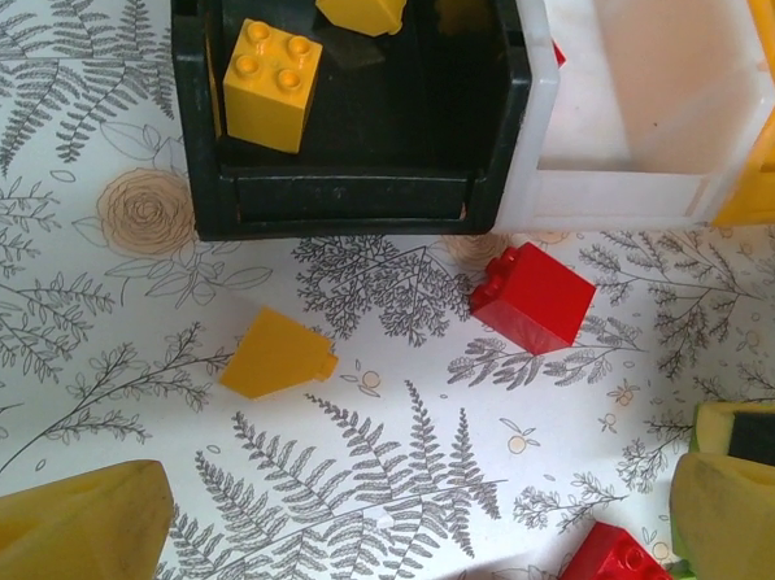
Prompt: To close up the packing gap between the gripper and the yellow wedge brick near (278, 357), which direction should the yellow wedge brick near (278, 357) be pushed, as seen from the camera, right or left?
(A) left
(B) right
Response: B

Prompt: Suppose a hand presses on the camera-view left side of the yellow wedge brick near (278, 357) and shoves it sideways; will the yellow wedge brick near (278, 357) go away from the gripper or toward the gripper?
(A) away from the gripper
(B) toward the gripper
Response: B

